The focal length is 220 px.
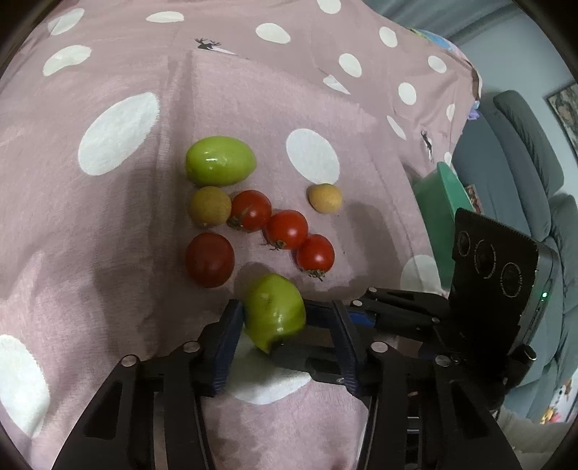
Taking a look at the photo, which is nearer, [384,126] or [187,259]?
[187,259]

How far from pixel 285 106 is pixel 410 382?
250 mm

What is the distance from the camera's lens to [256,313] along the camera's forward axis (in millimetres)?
110

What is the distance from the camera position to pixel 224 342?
83 mm

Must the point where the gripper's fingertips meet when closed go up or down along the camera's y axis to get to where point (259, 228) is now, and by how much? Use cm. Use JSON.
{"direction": "up", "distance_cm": 4.7}

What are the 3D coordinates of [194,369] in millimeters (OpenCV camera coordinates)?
(-34, 45, 67)

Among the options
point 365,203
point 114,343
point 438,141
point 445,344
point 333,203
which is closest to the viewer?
point 114,343

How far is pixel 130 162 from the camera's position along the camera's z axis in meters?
0.096

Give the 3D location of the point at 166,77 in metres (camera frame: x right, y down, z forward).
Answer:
(-0.095, -0.133, 0.118)

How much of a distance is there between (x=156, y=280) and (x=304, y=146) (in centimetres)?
18.5

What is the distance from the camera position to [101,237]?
0.082 metres

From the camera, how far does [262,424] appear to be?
91 millimetres

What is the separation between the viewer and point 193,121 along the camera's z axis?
145 mm

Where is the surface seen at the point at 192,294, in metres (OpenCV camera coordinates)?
(-0.054, 0.027, 0.118)

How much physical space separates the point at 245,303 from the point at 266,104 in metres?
0.190

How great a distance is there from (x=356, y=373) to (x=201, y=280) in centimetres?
8.6

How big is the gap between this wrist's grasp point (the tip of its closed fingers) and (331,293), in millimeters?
57

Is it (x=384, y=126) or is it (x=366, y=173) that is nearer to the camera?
(x=366, y=173)

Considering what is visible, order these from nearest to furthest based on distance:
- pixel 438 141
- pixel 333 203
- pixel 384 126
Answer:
pixel 333 203
pixel 384 126
pixel 438 141

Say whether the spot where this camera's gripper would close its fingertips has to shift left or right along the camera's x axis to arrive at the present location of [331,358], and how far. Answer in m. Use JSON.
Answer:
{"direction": "right", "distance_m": 0.022}

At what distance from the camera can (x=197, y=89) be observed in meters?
0.147

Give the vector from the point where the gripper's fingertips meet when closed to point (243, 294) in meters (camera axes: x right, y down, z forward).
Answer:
(-0.027, -0.005, 0.006)

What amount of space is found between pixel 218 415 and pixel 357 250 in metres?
0.175

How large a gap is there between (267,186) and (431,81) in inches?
26.44

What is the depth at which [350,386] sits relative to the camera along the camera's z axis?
0.070 meters

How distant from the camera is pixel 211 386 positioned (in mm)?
63

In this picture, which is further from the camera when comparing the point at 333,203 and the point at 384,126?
the point at 384,126
